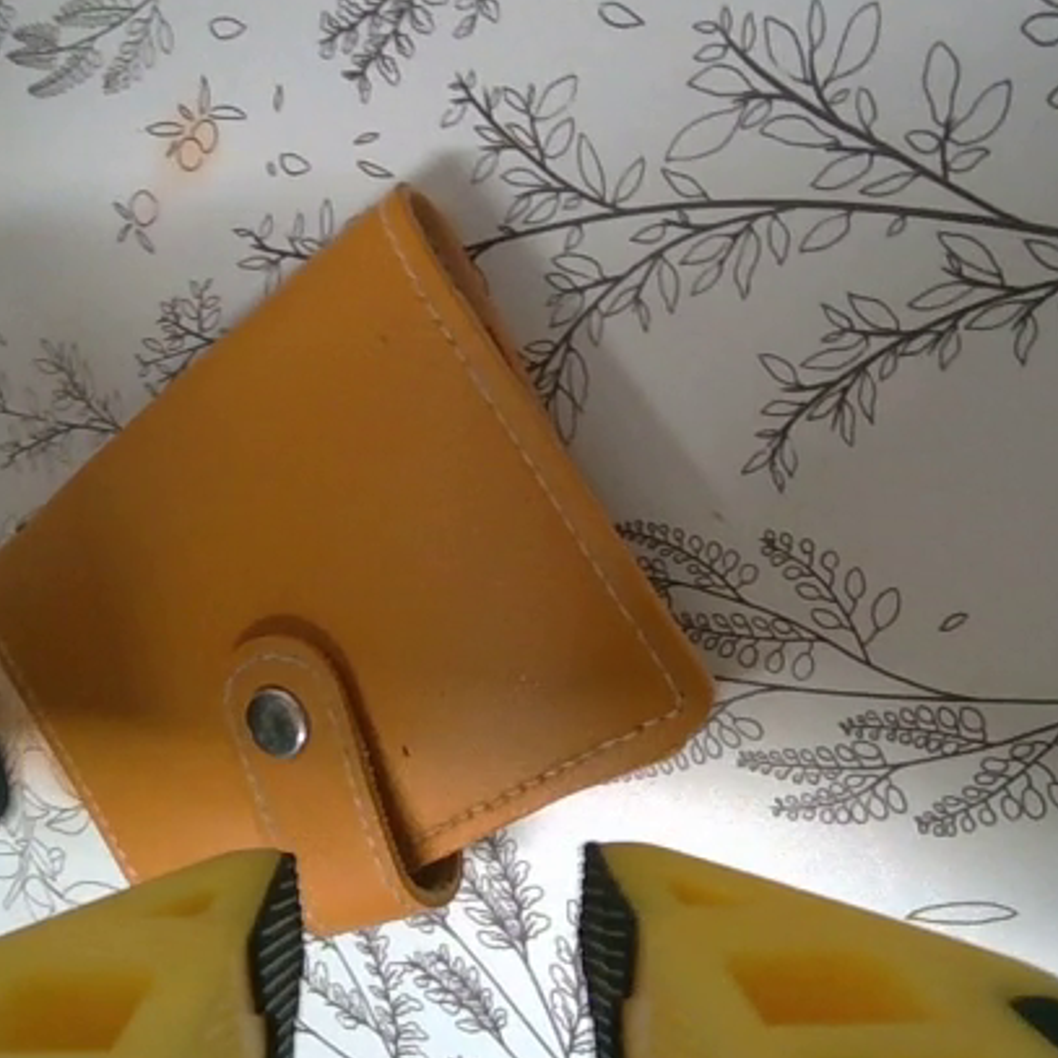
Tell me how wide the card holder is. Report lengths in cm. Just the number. 7.3
